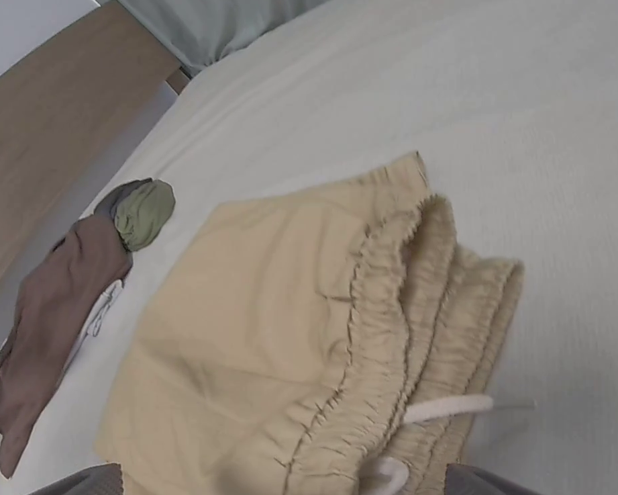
what depth is point <358, 342> at
In m, please. No need to be exact.

0.16

Please report the distance between the lens and point <166, 315>. In m, please. No need to be exact.

0.25

Need to know the nearer one: point <540, 293> or point <309, 223>.

point <540, 293>

